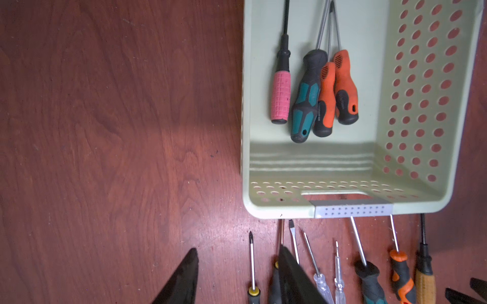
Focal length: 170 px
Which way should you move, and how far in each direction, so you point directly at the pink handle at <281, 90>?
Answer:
right: 4.8 centimetres and up: 6.1 centimetres
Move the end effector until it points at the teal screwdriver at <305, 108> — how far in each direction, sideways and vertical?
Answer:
right: 7.4 centimetres and up: 4.4 centimetres
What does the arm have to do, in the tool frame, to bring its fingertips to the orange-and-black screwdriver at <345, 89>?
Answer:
right: 12.8 centimetres, up: 6.1 centimetres and forward: 15.6 centimetres
